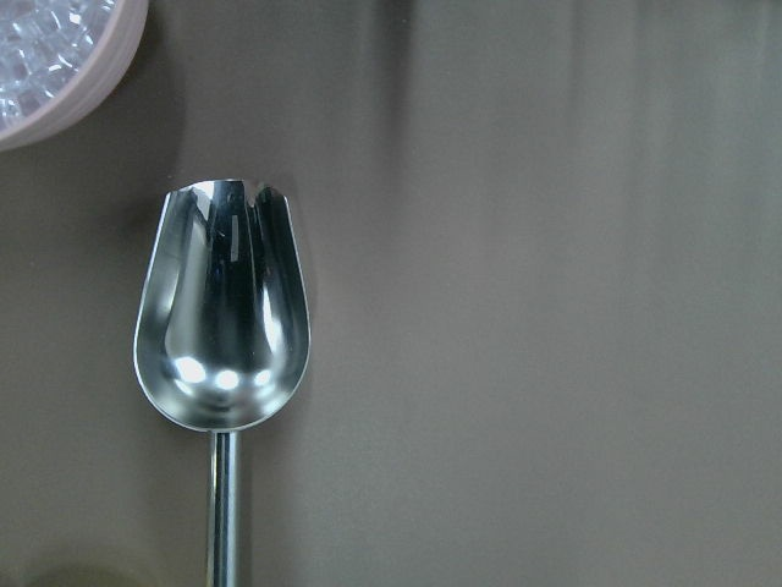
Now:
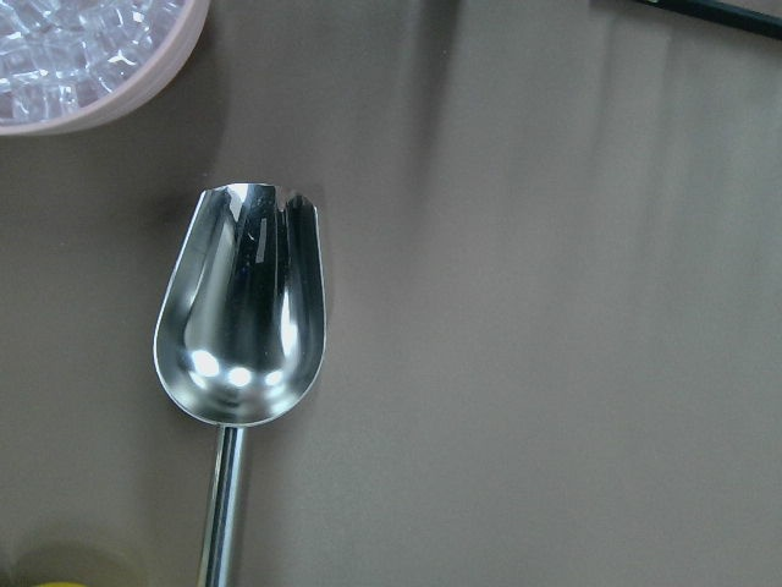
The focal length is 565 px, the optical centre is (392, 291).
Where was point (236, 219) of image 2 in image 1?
[206, 218]
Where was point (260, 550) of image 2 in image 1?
[270, 552]
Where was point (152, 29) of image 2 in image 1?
[90, 29]
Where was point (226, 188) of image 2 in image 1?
[192, 188]
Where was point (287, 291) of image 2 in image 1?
[266, 287]
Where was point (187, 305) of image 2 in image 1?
[165, 311]
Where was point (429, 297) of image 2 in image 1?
[415, 278]
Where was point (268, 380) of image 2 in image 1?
[257, 381]
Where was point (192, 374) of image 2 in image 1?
[178, 382]
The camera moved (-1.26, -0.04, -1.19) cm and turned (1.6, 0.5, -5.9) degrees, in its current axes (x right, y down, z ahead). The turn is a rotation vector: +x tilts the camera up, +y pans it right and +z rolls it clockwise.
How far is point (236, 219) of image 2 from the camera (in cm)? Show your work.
Same point in image 1: (206, 218)
Lens distortion: small
Without the rotation = (206, 218) rotated by (-1.6, -0.5, 5.9) degrees = (209, 215)
Shift in x = 209 - 236 = -27 px
Pixels from centre = 209 - 392 = -183 px
Depth = (focal length * move right - pixels from centre * move ahead) / shift = (565 * (-1.26) - (-183) * (-1.19)) / (-27) = (-711.9 - 217.77) / (-27) = -929.67 / (-27) = 34.4 cm
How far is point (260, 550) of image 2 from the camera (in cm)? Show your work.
Same point in image 1: (270, 552)
Lens distortion: small
Without the rotation = (270, 552) rotated by (-1.6, -0.5, 5.9) degrees = (236, 557)
Shift in x = 236 - 260 = -24 px
Pixels from centre = 236 - 392 = -156 px
Depth = (focal length * move right - pixels from centre * move ahead) / shift = (565 * (-1.26) - (-156) * (-1.19)) / (-24) = (-711.9 - 185.64) / (-24) = -897.54 / (-24) = 37.4 cm
